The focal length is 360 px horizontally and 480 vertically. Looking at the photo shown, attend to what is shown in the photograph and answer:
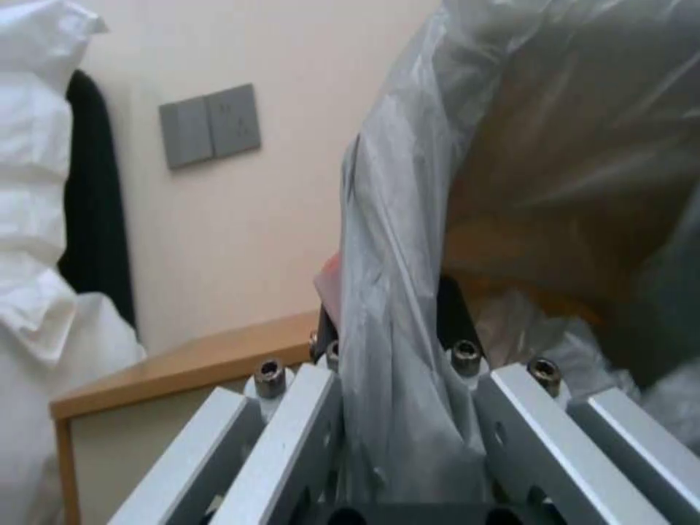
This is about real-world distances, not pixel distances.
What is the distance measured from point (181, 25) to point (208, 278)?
0.34m

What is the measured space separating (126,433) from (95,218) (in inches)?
16.53

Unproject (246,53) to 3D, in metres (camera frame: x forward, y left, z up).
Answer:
(0.638, 0.184, 0.283)

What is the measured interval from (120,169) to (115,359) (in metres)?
0.27

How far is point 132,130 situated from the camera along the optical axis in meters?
0.65

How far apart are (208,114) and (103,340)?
0.33 m

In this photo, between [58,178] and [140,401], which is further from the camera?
[58,178]

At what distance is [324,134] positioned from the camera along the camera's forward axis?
64.2 cm

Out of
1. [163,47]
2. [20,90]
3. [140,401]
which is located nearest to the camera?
[140,401]

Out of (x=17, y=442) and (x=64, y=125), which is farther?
(x=64, y=125)

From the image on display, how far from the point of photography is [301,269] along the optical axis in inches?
25.64

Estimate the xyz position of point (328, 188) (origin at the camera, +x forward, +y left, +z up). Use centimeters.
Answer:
(64.5, 3.8, 10.3)

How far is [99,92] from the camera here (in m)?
0.63

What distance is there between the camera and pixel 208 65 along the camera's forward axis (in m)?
0.64

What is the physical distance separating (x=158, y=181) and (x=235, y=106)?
0.576 ft

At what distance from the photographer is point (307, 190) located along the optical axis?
64.6 cm

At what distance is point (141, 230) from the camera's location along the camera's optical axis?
65.4 cm

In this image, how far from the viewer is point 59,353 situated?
0.42m

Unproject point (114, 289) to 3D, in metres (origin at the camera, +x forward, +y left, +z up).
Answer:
(0.628, 0.414, -0.033)

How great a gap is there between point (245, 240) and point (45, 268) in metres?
0.28

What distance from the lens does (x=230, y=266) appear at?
653 mm

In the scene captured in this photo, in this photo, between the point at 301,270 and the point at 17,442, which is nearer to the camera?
the point at 17,442

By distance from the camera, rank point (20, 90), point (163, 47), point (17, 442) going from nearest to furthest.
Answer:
point (17, 442) → point (20, 90) → point (163, 47)
